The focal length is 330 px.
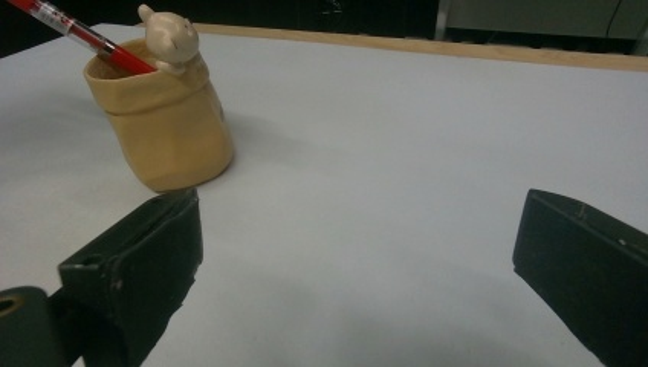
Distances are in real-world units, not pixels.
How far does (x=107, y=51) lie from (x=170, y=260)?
0.643ft

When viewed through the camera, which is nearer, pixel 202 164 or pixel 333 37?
pixel 202 164

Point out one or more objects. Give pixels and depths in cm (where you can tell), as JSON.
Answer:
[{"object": "cup", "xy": [164, 130], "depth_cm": 19.5}, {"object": "pen", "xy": [75, 35]}]

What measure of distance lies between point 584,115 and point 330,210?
0.213 m

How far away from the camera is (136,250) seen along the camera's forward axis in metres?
0.059

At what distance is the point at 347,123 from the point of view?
27.1 cm

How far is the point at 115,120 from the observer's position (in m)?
0.190

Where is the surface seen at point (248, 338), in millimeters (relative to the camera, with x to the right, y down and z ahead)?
(-33, 68, 145)

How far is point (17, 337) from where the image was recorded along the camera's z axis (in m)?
0.049

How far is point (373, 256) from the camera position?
0.565ft

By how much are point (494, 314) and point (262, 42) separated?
1.353ft

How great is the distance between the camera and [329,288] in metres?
0.160

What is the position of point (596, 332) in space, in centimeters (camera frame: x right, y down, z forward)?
(5.2, 2.9, 6.3)

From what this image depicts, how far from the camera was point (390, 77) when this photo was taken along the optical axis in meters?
0.329

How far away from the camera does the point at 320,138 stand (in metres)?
0.257

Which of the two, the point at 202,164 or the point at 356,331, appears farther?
the point at 202,164

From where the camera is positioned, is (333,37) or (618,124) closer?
(618,124)

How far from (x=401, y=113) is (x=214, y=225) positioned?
0.563ft
